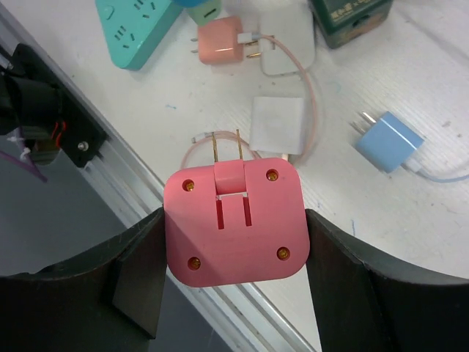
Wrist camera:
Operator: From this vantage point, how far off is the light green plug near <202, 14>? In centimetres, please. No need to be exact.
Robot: 27
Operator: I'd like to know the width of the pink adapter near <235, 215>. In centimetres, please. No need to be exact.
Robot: 6
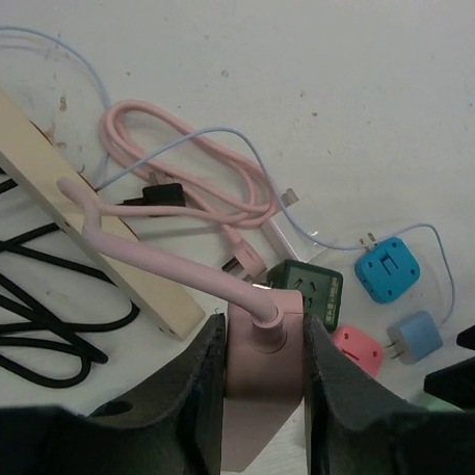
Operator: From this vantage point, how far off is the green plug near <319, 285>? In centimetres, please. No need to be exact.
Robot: 35
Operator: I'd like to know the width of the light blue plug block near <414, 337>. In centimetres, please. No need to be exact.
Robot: 5
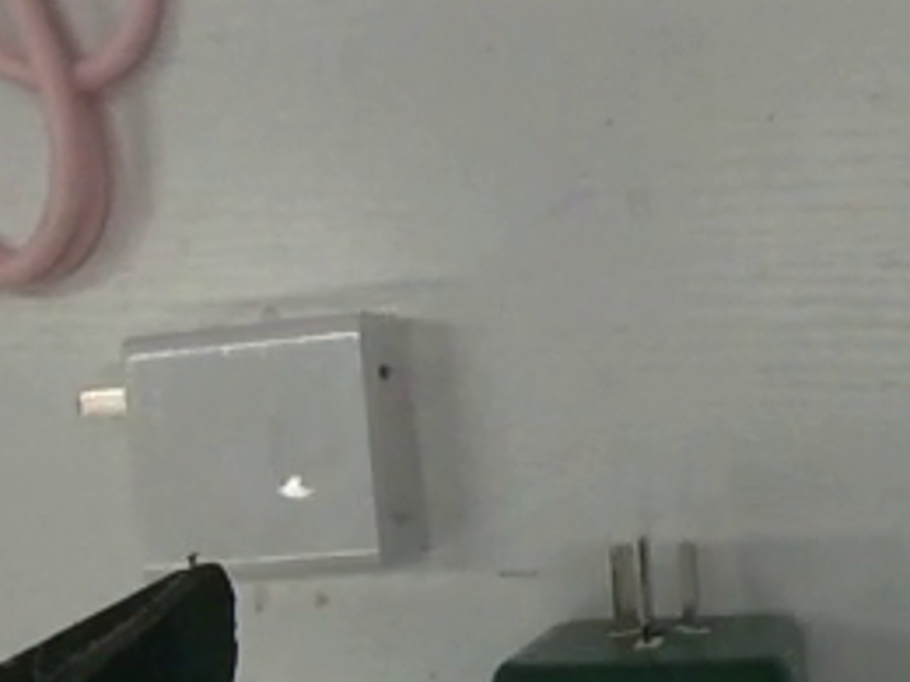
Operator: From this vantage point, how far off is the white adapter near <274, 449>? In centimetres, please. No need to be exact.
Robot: 29
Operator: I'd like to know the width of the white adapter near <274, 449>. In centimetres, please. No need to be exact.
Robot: 6
